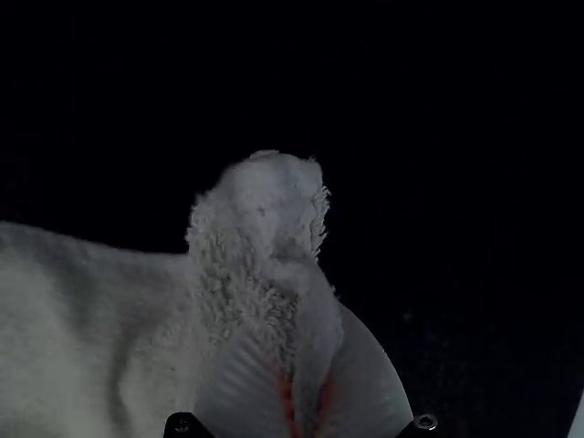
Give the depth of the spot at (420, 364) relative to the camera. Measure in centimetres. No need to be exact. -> 20 centimetres
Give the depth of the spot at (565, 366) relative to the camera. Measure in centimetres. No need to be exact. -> 22 centimetres
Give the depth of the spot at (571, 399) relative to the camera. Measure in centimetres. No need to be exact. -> 22 centimetres
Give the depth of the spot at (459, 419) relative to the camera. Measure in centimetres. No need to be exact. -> 20 centimetres
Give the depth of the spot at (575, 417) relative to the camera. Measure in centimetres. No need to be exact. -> 22 centimetres
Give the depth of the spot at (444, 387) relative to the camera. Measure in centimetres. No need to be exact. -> 20 centimetres
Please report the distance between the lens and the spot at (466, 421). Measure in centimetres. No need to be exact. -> 20 centimetres
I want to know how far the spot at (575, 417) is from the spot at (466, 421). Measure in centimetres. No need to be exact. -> 8 centimetres
